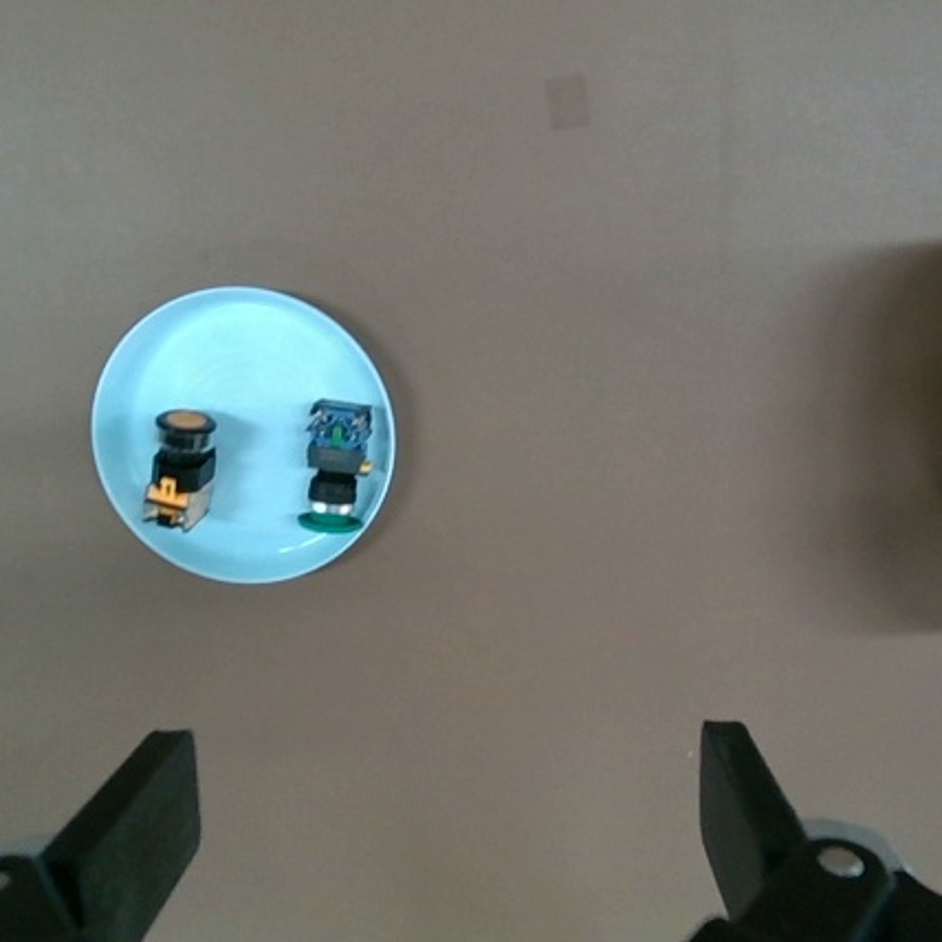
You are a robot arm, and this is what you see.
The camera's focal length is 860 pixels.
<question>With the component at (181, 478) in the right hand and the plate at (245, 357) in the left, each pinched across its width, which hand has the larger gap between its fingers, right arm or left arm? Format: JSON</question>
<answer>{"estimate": "left arm"}</answer>
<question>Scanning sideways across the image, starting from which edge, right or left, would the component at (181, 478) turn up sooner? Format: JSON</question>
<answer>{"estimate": "left"}</answer>
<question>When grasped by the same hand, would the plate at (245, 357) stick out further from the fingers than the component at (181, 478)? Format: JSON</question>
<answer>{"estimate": "yes"}</answer>
